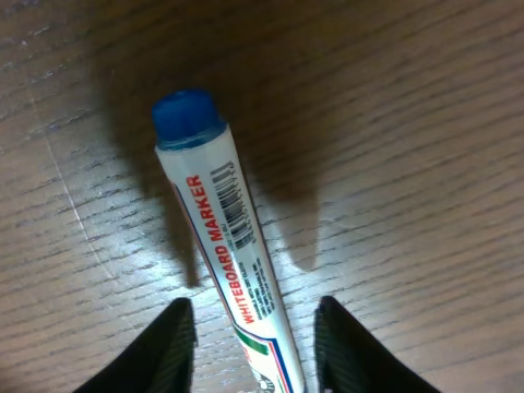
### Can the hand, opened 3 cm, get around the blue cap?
yes

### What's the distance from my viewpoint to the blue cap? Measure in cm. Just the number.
6.5

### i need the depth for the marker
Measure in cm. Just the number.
6.5

